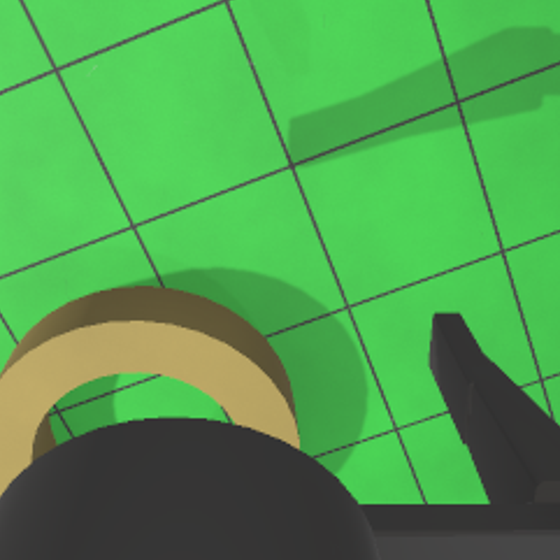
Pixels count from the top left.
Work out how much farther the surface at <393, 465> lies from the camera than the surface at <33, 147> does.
7.3 centimetres.
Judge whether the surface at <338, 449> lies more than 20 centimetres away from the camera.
Yes.
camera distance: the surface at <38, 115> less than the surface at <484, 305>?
Yes.
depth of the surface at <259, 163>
22.4 centimetres.
